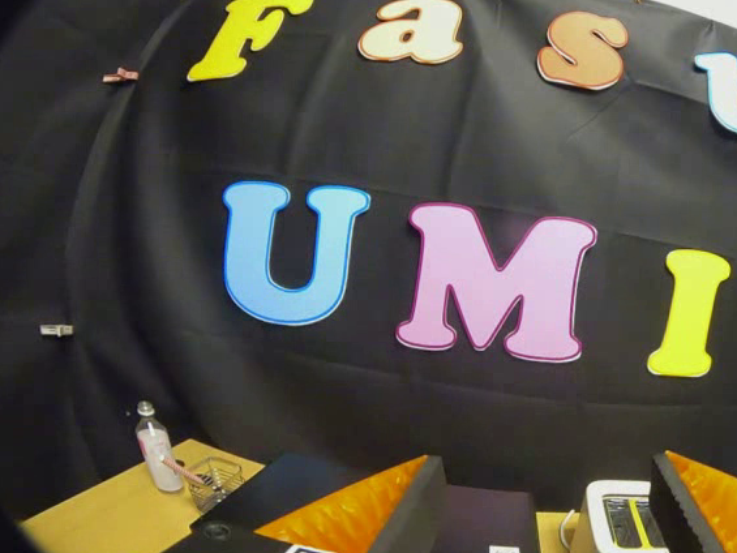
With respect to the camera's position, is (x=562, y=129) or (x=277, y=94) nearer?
(x=562, y=129)

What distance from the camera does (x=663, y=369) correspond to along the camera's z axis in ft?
2.197

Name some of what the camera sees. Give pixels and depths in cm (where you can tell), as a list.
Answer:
- small clear bottle [155, 448]
- little wire basket [214, 479]
- wooden table [105, 530]
- white pop-up toaster [624, 548]: 31.8 cm

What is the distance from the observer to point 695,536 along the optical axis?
62 mm

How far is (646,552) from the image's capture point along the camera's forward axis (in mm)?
296

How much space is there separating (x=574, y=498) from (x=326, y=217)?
0.846 metres

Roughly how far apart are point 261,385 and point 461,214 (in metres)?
0.599

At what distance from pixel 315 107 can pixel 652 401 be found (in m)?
1.022

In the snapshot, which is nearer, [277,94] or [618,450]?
[618,450]

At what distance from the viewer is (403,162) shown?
840 millimetres

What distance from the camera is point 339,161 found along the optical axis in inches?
34.61

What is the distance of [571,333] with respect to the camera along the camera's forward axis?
0.726 metres

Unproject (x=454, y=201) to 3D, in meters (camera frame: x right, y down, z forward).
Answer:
(0.161, -0.166, 0.806)

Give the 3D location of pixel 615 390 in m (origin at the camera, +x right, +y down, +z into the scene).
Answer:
(0.458, 0.260, 0.694)

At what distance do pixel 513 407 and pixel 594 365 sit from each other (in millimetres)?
184

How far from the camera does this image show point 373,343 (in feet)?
2.757

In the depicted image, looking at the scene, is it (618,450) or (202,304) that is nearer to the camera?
(618,450)

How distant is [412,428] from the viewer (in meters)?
0.811
